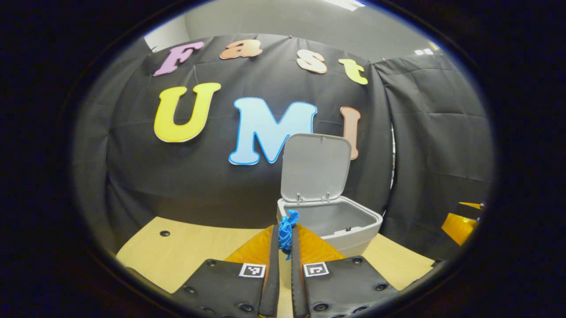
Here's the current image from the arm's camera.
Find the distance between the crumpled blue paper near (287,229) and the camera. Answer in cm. approx. 12.1 centimetres
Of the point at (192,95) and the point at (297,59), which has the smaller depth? the point at (192,95)
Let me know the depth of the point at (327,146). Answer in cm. approx. 38.9 centimetres
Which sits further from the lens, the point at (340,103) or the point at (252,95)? the point at (340,103)
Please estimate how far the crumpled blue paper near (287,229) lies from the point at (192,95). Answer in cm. approx. 68.6 centimetres
